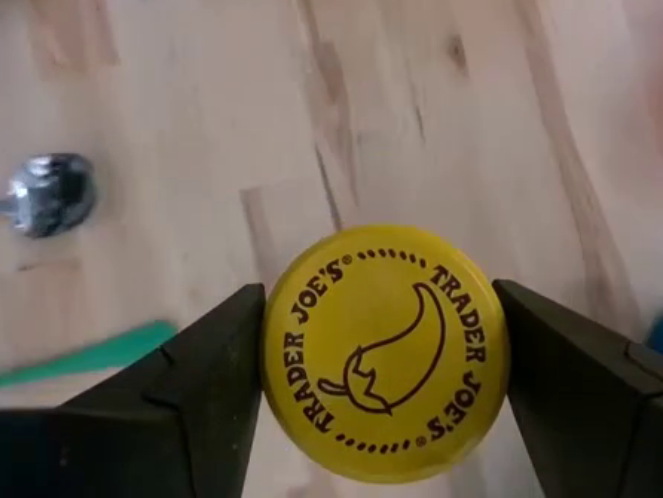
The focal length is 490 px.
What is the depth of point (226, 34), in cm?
25.2
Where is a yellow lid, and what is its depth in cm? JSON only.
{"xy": [385, 348], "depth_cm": 9.1}
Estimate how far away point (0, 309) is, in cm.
24.8
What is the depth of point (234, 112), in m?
0.251
